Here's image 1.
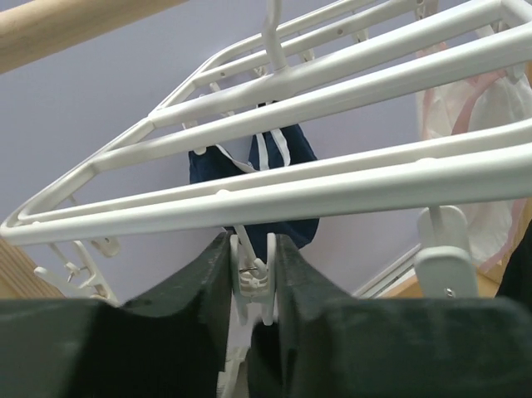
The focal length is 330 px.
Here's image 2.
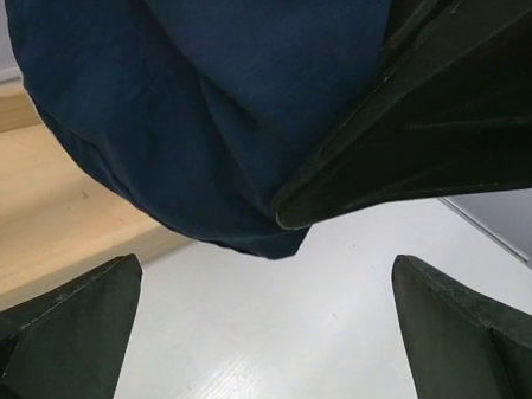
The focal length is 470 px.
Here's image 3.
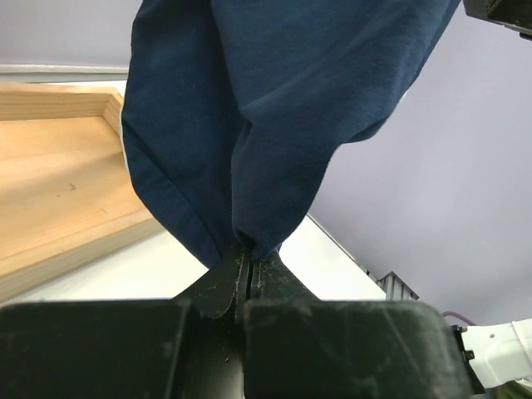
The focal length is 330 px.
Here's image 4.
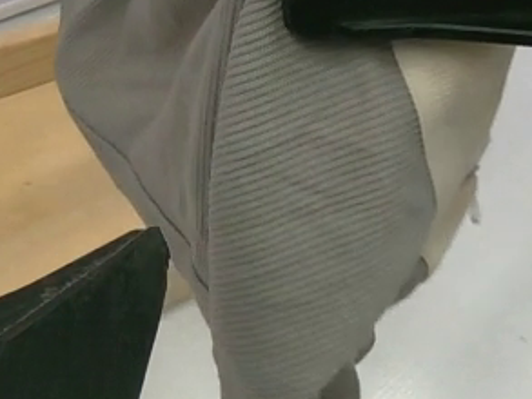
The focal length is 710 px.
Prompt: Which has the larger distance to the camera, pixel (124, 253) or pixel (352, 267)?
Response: pixel (352, 267)

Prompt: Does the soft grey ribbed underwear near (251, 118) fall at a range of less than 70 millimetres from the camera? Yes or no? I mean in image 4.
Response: no

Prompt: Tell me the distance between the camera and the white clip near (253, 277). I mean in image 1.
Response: ~134 millimetres

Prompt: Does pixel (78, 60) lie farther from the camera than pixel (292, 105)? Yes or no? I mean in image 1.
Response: yes

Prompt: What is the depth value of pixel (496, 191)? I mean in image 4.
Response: ~556 millimetres

